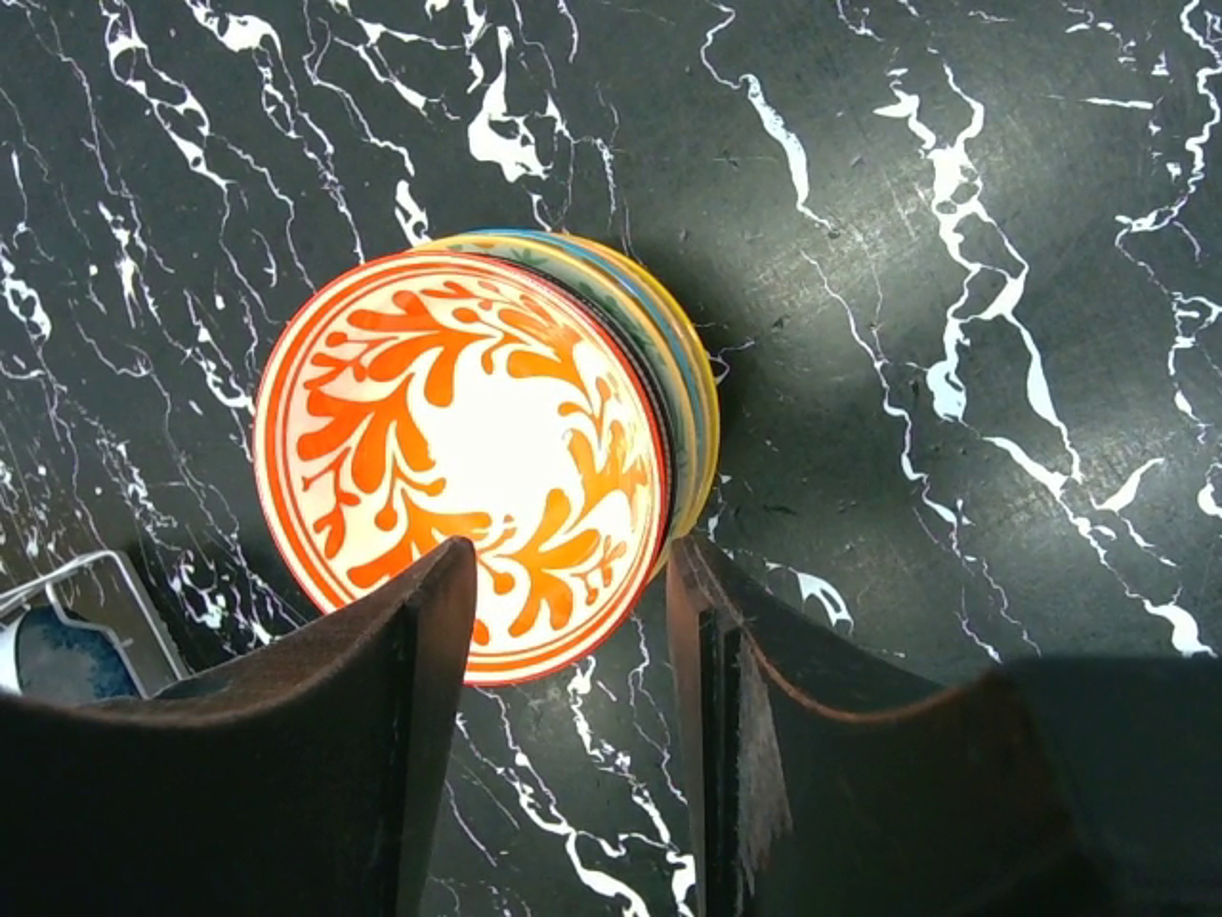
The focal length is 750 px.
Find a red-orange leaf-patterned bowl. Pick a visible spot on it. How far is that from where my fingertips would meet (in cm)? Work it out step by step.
Where the fingertips would meet: at (571, 550), depth ≈ 14.9 cm
Red-orange leaf-patterned bowl: at (443, 396), depth ≈ 23.2 cm
Forward = object depth − fingertip depth = 23.2 − 14.9 = 8.3 cm
Right of the fingertips ≈ -4.4 cm
Down from the fingertips ≈ -3.8 cm
Total distance = √(forward² + right² + down²) = √(8.3² + (-4.4)² + (-3.8)²) = 10.1 cm
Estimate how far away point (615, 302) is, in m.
0.20
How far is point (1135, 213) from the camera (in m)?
0.23
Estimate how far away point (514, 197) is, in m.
0.30
